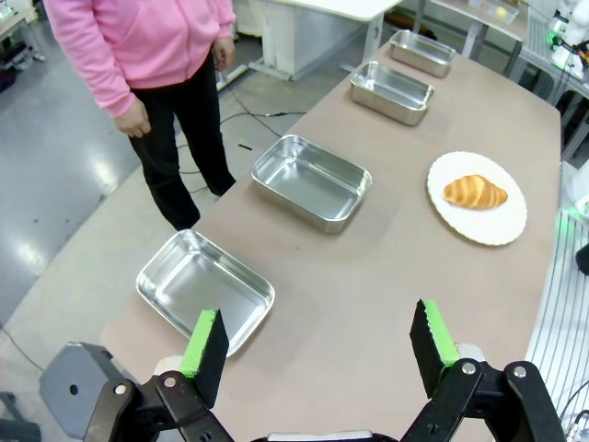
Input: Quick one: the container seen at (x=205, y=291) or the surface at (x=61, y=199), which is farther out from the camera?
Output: The surface at (x=61, y=199) is the more distant one.
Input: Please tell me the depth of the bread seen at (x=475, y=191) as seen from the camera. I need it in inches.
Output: Roughly 21.7 inches from the viewpoint.
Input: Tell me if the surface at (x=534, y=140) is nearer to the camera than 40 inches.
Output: Yes.
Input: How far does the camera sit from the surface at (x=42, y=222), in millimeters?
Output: I'd say 1650 millimeters.
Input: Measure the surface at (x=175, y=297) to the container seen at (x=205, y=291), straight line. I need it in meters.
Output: The distance is about 0.050 meters.
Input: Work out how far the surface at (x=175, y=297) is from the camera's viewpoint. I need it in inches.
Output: 19.3 inches from the camera.
